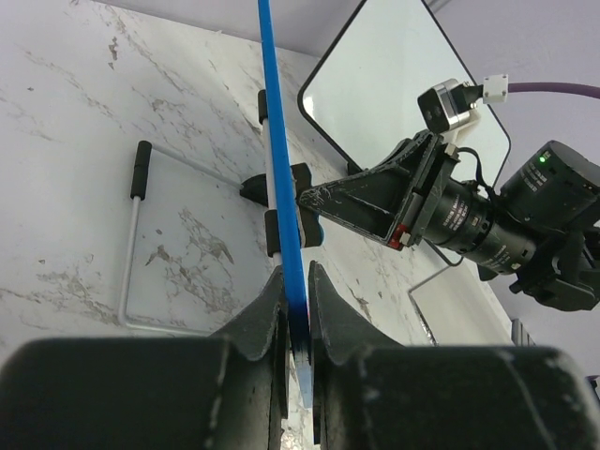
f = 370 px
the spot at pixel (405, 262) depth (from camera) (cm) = 57
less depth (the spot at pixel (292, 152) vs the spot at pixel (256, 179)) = spot at pixel (256, 179)
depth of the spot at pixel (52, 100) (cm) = 26
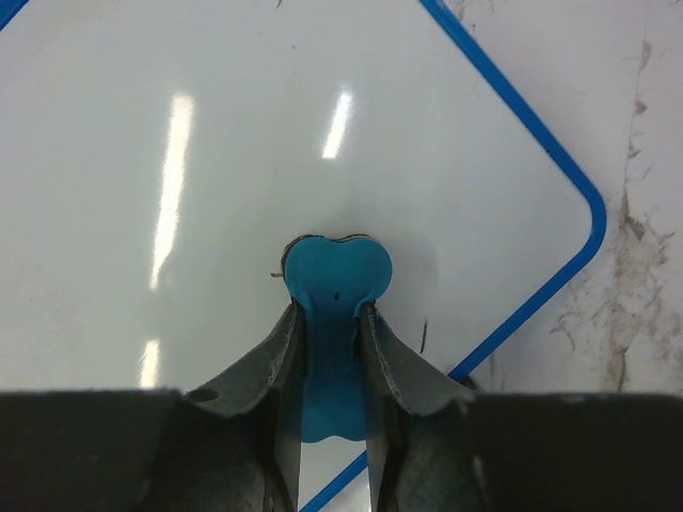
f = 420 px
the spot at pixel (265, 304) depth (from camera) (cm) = 16
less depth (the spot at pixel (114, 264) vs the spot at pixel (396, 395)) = spot at pixel (396, 395)
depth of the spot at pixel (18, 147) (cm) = 15
